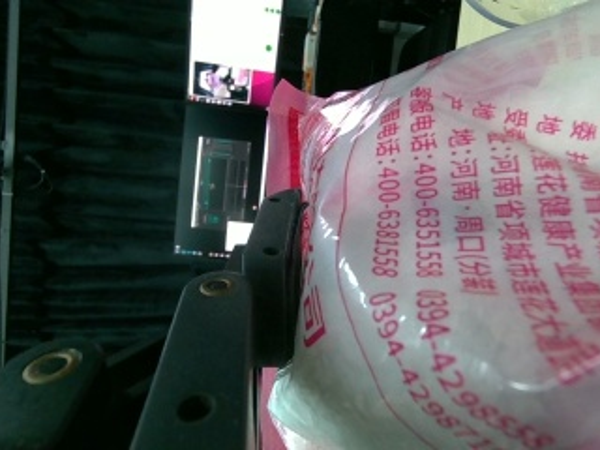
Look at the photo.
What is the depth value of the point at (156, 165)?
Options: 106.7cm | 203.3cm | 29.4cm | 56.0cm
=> 203.3cm
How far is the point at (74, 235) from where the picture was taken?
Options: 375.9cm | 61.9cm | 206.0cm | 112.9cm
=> 206.0cm
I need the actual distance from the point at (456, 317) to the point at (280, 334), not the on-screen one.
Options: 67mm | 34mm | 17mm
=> 34mm
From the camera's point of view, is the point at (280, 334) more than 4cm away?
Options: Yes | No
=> Yes
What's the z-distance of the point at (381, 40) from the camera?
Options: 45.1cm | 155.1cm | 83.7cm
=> 155.1cm
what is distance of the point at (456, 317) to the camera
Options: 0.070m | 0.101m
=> 0.070m
